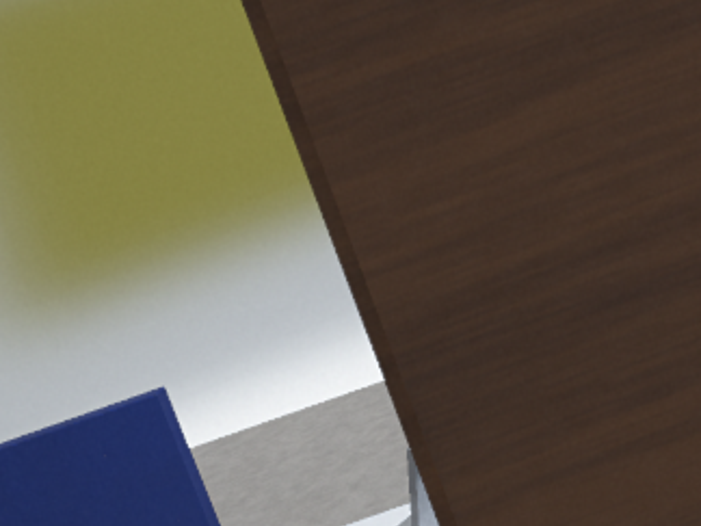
What's the difference between how far pixel (x=427, y=511) is and how far pixel (x=580, y=46) is from the camera, in centimetres? Leave out the unit.
Answer:
54.4
Has pixel (x=617, y=425) got more than 23 centimeters of space between it and the camera? Reply YES or NO.
Answer:
YES
What's the straight distance from pixel (x=427, y=511) over to pixel (x=375, y=213), in centimetres? Leave out the unit.
Answer:
57.8
Tell me the distance from the viewpoint to pixel (x=375, y=213). (Unit: centimetres) Leave out the unit.
Answer:
48.3
what is distance of pixel (x=438, y=509) to the camera
(Unit: centimetres) Leave out the unit.
Answer:
50.4
Could you estimate how far pixel (x=572, y=327) is from the camera, in centimetres? Leave out the unit.
Answer:
48.8
